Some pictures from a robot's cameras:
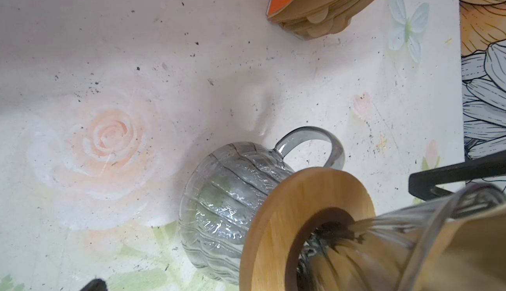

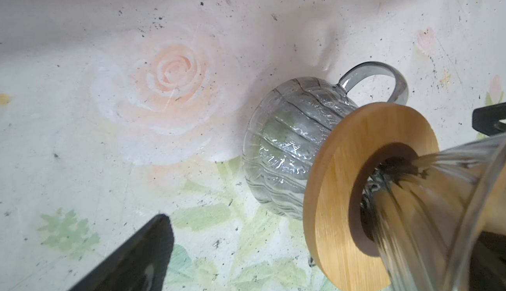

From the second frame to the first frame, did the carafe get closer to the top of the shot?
No.
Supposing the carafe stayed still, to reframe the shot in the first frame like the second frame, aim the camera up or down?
Down.
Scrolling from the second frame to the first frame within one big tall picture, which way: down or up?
Up.
